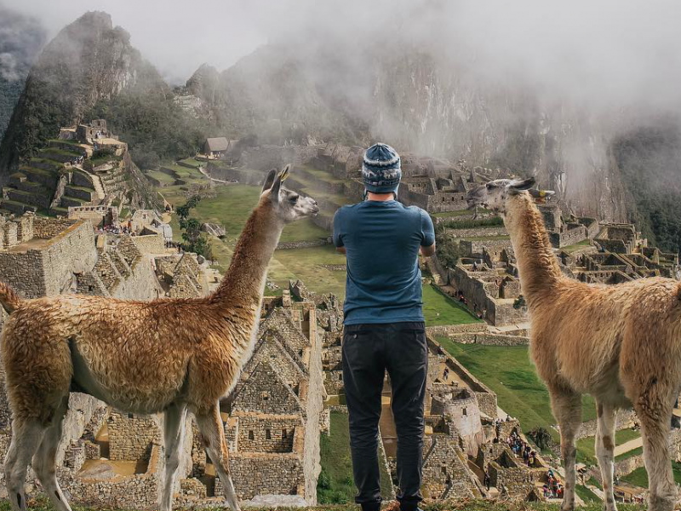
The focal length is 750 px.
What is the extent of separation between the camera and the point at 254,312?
18.5 ft

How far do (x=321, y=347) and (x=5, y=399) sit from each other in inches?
402

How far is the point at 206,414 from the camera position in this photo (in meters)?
5.30

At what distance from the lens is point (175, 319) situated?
17.7 ft

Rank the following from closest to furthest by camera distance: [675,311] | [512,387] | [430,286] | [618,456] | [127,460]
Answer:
[675,311]
[127,460]
[618,456]
[512,387]
[430,286]

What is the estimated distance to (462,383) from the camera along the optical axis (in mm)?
24102

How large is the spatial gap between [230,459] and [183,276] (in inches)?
332

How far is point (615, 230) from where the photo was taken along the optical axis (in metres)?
60.4

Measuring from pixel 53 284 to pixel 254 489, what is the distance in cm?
586

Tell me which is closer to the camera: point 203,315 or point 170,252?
point 203,315

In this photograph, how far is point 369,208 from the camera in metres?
4.84

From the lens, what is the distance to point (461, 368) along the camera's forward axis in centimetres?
2555

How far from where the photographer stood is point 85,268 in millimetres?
15971

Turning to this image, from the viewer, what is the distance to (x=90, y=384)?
530cm

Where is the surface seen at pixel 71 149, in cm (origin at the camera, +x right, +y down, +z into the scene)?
(-1956, -770, 5515)

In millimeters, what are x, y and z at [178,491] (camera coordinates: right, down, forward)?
(-2065, 3012, 9624)

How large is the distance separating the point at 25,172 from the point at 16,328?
162ft

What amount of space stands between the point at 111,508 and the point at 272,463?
323cm

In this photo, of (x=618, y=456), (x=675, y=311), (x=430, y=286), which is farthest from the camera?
(x=430, y=286)

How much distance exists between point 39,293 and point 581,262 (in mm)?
40428

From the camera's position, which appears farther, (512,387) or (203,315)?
(512,387)

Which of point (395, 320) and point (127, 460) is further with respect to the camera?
point (127, 460)

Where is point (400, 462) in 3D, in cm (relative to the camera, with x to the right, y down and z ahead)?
(40, 137, 493)
